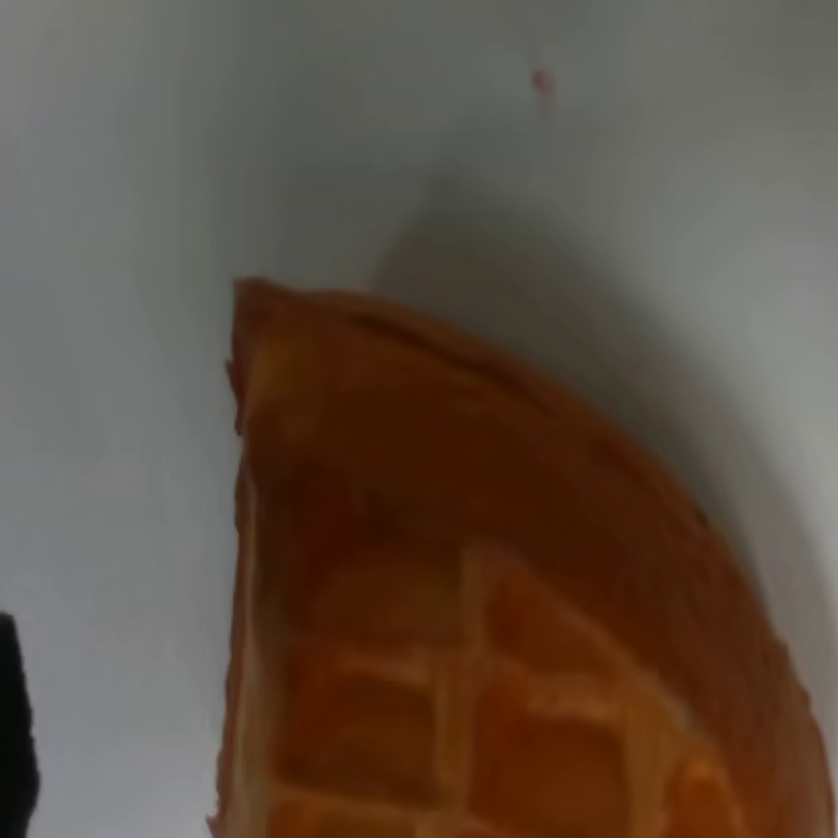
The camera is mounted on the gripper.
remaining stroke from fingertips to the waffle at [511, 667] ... 9mm
